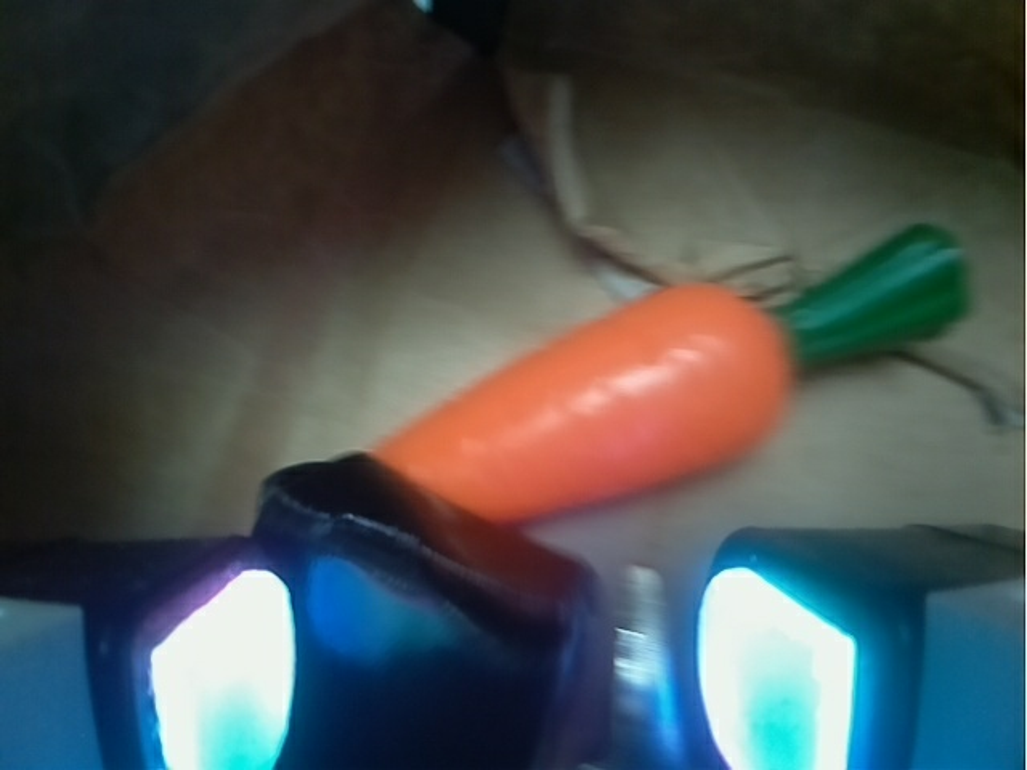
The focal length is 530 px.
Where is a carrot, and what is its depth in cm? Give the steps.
Pixel: (665, 389)
Endpoints: (435, 493), (958, 256)
Apparent span = sqrt((958 - 435)**2 + (493 - 256)**2) = 574 px
True span ~ 9.0 cm
Distance from the camera = focal length * true span / apparent span = 530 * 9.0 / 574 = 8.3 cm
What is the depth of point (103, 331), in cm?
8.4
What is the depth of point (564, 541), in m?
0.097
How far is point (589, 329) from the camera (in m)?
0.086
